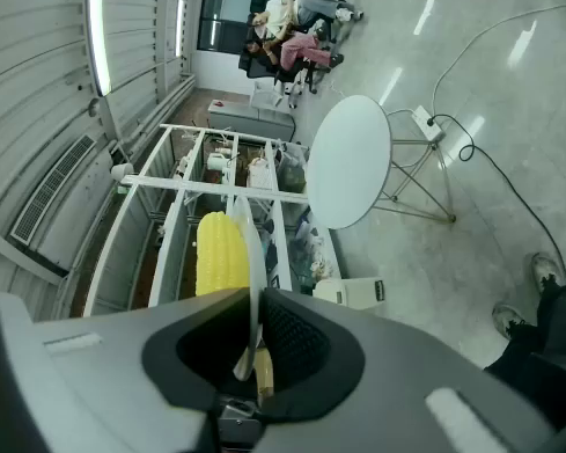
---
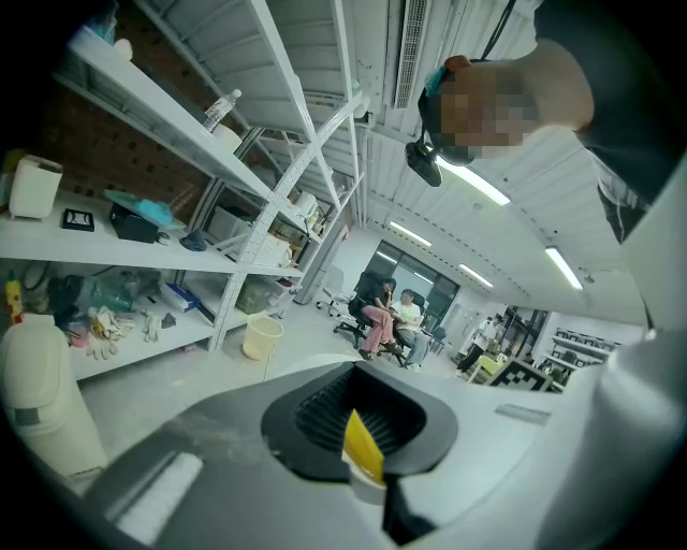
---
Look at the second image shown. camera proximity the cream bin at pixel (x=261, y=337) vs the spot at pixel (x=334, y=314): The cream bin at pixel (x=261, y=337).
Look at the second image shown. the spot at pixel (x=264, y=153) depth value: 1.0 m.
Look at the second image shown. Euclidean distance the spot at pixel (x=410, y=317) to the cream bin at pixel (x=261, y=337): 2.0 m.
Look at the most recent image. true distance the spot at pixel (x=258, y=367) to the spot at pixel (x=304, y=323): 1.0 m.
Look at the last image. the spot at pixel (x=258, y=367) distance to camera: 0.9 m.
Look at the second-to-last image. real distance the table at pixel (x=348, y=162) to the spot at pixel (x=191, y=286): 1.7 m.
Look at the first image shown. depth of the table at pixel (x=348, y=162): 0.5 m.
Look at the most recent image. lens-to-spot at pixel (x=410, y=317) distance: 2.3 m.
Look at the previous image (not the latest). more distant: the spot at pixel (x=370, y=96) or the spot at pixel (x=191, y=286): The spot at pixel (x=191, y=286).
